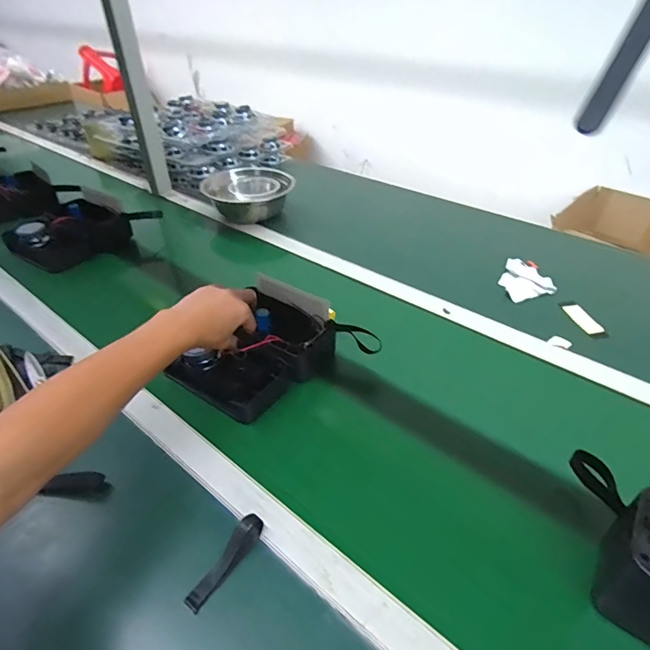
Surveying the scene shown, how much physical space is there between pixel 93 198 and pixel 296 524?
3.115 ft

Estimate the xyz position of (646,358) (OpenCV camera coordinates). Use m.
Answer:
(0.466, 0.048, 0.636)

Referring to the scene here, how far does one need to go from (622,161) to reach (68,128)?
2.526m

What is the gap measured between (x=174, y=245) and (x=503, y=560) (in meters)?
1.018

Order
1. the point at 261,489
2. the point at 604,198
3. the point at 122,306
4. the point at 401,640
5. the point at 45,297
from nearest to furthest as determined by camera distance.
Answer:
the point at 401,640 → the point at 261,489 → the point at 45,297 → the point at 122,306 → the point at 604,198

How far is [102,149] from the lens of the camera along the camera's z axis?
4.292ft

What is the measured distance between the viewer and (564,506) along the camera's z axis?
0.577m

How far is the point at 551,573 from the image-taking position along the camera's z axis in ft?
1.850

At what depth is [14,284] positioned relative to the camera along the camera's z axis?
0.894 metres

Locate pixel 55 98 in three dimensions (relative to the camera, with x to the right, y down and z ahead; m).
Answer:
(-1.335, -1.122, 2.168)

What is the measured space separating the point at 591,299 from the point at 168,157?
102.1 centimetres

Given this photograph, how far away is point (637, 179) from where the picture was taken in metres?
2.101

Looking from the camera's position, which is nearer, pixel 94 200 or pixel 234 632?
pixel 234 632

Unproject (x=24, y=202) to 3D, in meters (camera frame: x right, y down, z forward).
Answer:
(-0.726, -0.295, 1.058)

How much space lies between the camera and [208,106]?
4.364ft

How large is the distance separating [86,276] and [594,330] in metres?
0.986

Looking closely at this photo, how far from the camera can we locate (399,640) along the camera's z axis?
1.228 ft

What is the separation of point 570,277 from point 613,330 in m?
0.137

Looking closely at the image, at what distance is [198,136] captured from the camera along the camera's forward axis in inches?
44.38

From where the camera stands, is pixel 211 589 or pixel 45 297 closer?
pixel 211 589

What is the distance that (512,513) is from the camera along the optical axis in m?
0.610

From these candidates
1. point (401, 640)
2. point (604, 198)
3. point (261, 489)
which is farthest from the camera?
point (604, 198)

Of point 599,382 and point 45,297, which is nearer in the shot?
point 599,382
